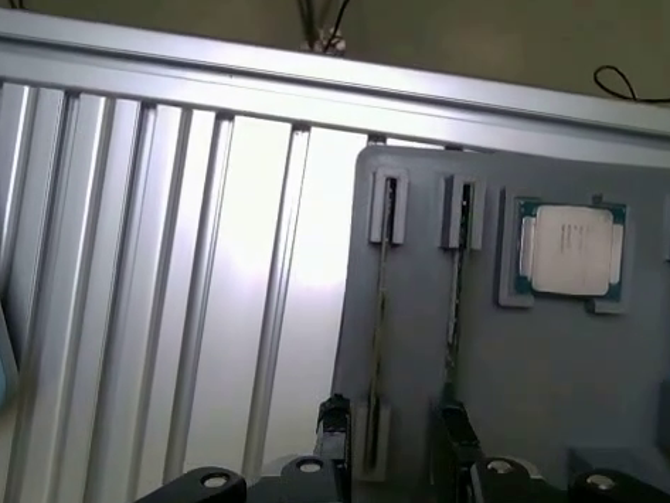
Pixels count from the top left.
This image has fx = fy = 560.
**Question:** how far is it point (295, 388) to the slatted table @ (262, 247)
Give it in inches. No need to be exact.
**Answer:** 3 inches

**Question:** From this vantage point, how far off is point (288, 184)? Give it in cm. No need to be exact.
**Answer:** 29 centimetres

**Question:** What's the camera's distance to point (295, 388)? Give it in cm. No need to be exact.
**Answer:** 28 centimetres

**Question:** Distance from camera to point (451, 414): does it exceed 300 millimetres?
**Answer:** no

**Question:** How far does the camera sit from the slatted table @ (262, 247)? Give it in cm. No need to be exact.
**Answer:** 28 centimetres

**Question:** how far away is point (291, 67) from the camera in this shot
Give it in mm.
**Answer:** 284 millimetres

